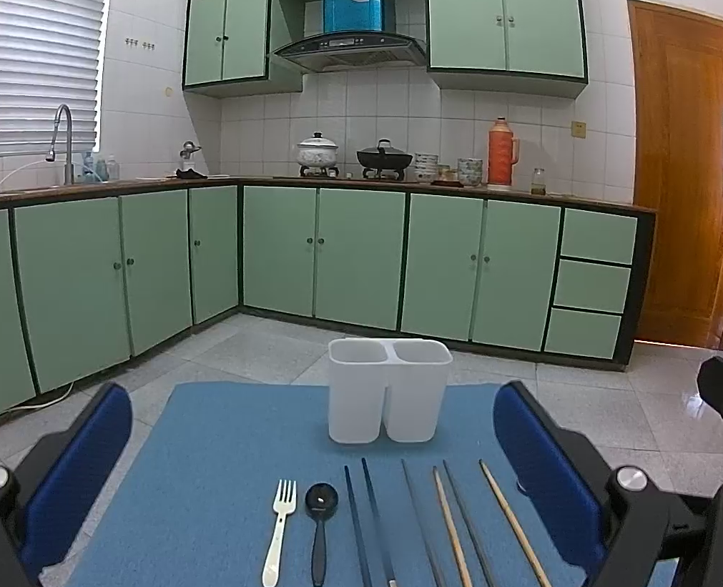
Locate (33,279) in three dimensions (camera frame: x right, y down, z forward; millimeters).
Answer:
(-1093, -32, 1182)

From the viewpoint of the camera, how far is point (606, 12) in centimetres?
187.5

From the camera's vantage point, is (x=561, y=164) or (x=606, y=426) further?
(x=561, y=164)

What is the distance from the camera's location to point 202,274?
2.102 m

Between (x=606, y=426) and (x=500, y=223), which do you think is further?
(x=500, y=223)

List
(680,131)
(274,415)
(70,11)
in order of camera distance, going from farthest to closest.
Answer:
(680,131) > (70,11) > (274,415)

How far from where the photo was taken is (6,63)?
124.5 centimetres

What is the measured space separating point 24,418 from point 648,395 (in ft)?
8.276

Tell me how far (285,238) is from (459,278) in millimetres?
924

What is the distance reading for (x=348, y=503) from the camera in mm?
437

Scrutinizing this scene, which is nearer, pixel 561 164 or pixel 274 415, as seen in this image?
pixel 274 415

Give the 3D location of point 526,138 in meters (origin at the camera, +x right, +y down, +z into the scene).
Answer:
(0.952, -0.854, 2.258)

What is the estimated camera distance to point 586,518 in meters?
0.073

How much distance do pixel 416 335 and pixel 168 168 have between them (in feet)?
5.706

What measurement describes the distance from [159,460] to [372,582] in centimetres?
29.2

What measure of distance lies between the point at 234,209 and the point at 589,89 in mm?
2129

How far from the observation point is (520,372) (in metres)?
1.904

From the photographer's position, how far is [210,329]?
2231 mm

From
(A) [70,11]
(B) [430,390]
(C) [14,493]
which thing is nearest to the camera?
(C) [14,493]

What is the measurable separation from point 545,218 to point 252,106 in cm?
203.2

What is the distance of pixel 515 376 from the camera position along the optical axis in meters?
1.869

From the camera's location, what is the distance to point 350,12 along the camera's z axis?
2083 millimetres

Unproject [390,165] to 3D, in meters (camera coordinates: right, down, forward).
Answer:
(0.161, -0.665, 2.234)
